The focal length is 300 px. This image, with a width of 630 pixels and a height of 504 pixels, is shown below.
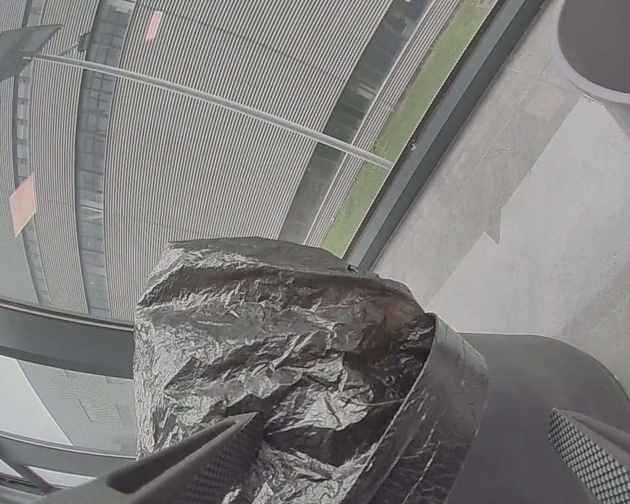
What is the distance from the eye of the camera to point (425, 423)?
8.0cm

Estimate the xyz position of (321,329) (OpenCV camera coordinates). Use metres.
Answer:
(0.002, 0.028, 0.109)

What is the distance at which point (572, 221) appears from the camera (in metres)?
0.356

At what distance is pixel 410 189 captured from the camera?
2.440ft

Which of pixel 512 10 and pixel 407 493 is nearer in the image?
pixel 407 493

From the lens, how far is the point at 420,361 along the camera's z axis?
0.096 metres

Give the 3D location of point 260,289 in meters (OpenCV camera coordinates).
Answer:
(-0.024, 0.016, 0.136)

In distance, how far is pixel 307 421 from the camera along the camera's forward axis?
0.291ft

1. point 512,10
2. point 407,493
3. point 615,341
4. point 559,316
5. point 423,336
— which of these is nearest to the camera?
point 407,493

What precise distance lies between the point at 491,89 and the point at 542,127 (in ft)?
0.647

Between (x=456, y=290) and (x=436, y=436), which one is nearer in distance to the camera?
(x=436, y=436)

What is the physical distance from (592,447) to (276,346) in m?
0.105

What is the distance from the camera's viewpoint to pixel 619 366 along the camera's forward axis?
0.250 meters

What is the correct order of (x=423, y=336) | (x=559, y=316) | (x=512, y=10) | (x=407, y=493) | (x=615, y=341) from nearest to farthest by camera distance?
(x=407, y=493)
(x=423, y=336)
(x=615, y=341)
(x=559, y=316)
(x=512, y=10)

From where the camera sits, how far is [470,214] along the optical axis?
0.568 meters

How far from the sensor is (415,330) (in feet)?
0.344

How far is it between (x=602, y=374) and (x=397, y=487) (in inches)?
14.26

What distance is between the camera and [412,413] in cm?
8.0

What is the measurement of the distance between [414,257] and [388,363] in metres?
0.657

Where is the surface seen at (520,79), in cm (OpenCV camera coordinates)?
(40.4, -37.5, 49.0)

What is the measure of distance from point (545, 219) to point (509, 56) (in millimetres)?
414

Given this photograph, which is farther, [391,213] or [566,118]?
[391,213]

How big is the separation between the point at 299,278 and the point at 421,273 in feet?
1.997
